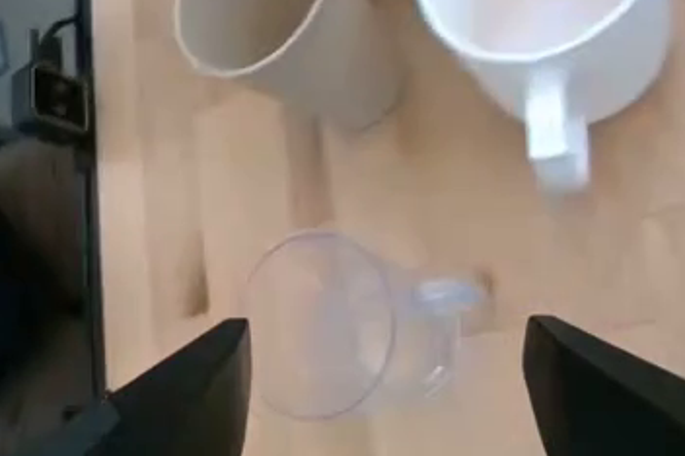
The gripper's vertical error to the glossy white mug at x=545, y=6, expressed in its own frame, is 2.1 in up.
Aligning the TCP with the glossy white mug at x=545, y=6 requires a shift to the right.
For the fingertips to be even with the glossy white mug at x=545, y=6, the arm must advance 5.9 in.
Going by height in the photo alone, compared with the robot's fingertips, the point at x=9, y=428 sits lower.
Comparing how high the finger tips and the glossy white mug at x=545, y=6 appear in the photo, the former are lower.
